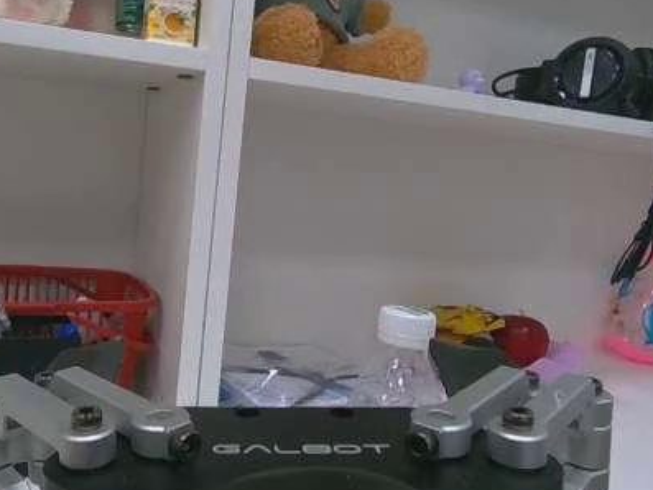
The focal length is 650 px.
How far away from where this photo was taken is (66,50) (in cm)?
46.9

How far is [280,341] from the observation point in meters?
0.859

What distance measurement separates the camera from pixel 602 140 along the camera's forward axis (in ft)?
2.830

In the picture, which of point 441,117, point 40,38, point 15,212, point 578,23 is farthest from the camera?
point 578,23

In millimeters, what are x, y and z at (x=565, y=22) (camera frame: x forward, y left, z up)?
(1001, -358, 338)

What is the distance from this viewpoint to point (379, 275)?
2.996ft

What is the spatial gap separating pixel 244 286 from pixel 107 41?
408mm

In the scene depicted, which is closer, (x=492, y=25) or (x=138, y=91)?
(x=138, y=91)

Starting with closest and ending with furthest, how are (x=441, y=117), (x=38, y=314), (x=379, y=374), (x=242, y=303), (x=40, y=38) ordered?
(x=379, y=374)
(x=40, y=38)
(x=38, y=314)
(x=441, y=117)
(x=242, y=303)

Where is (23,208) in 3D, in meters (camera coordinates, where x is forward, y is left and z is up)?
(0.684, 0.337, 0.040)

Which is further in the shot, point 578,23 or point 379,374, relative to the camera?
point 578,23

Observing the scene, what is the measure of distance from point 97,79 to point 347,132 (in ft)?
1.132

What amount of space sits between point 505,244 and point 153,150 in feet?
1.853

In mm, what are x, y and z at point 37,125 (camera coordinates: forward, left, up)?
(677, 321, 132)

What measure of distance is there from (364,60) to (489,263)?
0.452 metres

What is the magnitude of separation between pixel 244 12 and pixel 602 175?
748 mm

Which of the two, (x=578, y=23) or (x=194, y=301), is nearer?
(x=194, y=301)

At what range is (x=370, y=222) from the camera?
2.931 feet

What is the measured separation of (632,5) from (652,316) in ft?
1.599

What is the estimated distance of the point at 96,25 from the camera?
2.091 ft

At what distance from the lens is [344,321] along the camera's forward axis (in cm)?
89.9

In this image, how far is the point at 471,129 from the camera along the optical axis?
85.4 cm

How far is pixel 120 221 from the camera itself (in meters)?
0.737
